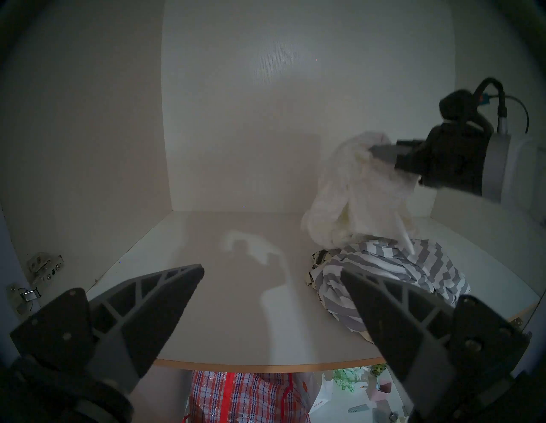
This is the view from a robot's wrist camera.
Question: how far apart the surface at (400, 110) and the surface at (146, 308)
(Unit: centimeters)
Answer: about 78.6 centimeters

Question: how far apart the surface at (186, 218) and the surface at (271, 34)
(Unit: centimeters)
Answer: about 59.9 centimeters

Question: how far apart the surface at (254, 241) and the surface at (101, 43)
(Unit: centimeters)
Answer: about 53.2 centimeters

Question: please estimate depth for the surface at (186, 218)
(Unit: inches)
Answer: about 25.5 inches

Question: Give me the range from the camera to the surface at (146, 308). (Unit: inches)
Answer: about 2.6 inches

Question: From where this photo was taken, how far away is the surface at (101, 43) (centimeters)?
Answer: about 28.5 centimeters

